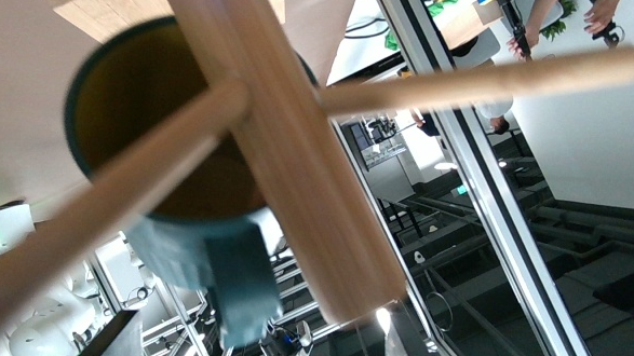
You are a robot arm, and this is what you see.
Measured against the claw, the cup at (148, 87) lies left.
